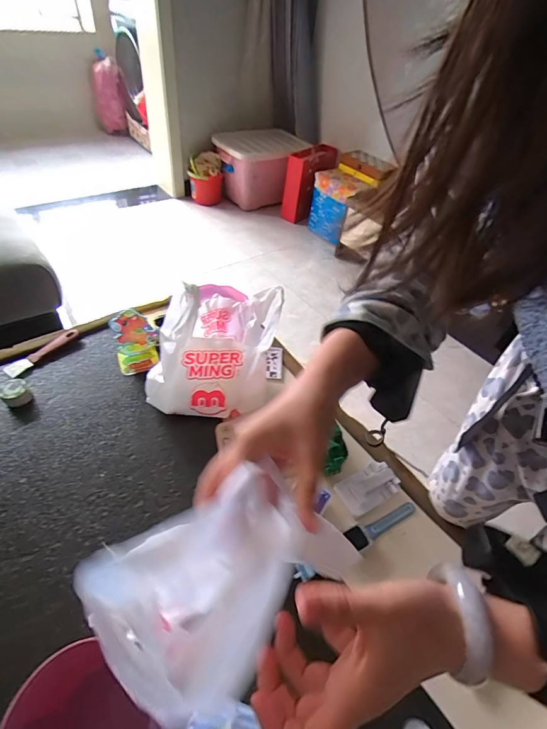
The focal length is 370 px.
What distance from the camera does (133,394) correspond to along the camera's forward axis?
0.74 metres

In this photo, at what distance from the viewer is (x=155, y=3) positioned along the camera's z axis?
70.66 inches

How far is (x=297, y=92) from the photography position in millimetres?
2144

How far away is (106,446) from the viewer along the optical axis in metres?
0.65

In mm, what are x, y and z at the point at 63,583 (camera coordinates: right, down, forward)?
(-289, 302, 505)

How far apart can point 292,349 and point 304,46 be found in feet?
5.92

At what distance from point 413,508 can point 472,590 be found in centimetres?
44.0

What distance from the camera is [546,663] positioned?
19.4 centimetres

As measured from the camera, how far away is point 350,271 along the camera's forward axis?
1888 millimetres

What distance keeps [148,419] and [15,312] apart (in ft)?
2.31

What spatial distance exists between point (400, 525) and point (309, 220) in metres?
1.88

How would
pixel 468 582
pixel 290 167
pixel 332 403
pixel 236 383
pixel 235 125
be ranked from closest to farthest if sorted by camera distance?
1. pixel 468 582
2. pixel 332 403
3. pixel 236 383
4. pixel 290 167
5. pixel 235 125

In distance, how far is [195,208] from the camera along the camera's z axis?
2209 mm

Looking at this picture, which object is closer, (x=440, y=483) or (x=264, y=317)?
(x=440, y=483)

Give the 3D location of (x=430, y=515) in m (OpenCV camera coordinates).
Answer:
(0.263, 0.252, 0.612)

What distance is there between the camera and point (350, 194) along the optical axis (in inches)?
73.16

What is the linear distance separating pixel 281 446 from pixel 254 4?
252.2 cm

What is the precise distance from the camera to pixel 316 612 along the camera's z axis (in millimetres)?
182

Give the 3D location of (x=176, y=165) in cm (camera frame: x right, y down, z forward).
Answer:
(-59.4, -122.1, 224.9)

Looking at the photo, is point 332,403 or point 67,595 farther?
point 67,595

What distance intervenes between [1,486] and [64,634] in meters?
0.26

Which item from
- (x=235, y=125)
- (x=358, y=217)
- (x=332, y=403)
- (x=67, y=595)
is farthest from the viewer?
(x=235, y=125)
